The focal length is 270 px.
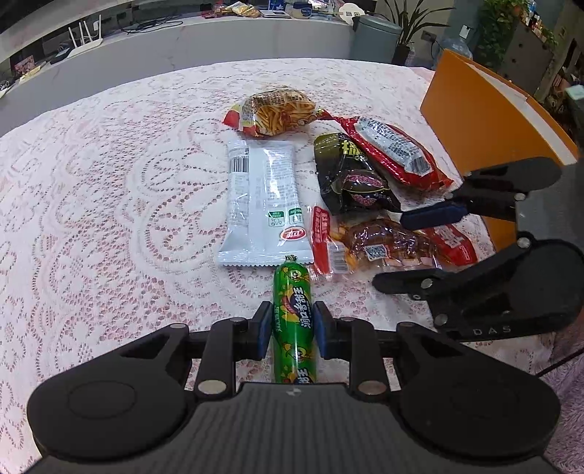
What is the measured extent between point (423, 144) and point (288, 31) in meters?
1.294

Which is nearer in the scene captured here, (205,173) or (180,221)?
(180,221)

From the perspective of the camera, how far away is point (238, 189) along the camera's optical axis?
8.65 inches

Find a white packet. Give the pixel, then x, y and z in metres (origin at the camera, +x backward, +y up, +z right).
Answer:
(263,204), at (-0.213, 0.031, -0.024)

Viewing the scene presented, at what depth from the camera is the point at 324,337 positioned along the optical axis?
0.103 m

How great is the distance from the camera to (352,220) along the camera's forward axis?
210 millimetres

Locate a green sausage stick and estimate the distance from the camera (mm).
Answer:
[292, 291], 143 mm

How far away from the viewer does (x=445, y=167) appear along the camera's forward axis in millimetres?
280

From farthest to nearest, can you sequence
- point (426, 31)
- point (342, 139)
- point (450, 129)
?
point (426, 31) → point (450, 129) → point (342, 139)

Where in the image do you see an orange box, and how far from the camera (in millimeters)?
(474, 120), 237 millimeters

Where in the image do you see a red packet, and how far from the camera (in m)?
(394, 149), 0.220 m

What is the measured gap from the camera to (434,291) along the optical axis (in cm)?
14.4

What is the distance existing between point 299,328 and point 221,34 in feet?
4.726

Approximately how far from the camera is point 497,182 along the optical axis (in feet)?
0.523

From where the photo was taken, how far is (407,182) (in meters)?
0.210

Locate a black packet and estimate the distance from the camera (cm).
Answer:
(347, 175), 20.4 cm

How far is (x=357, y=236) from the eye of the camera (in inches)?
7.66

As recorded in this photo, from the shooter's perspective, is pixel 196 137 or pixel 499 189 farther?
pixel 196 137

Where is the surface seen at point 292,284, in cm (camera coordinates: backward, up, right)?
(-14.7, -2.2, -0.1)

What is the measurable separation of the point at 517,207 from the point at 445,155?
0.187 m

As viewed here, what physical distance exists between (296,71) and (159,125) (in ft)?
0.786

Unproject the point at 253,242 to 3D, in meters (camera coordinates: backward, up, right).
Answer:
(-0.192, 0.000, -0.028)
